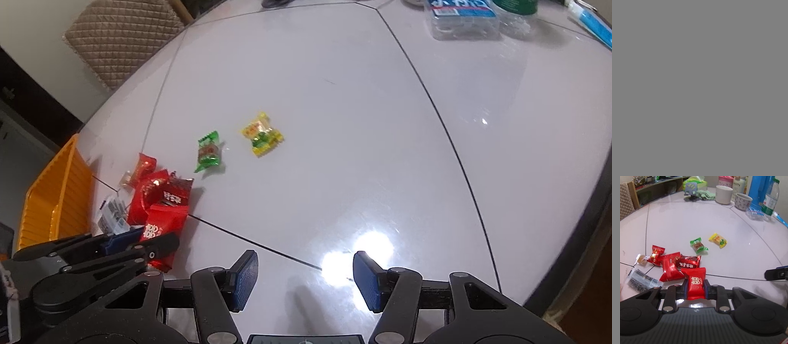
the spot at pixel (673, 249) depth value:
23.7 cm
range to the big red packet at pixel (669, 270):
16.8 cm
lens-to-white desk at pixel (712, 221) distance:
32.0 cm
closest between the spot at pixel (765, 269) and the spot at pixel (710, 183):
the spot at pixel (765, 269)
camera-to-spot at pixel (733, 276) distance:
20.8 cm
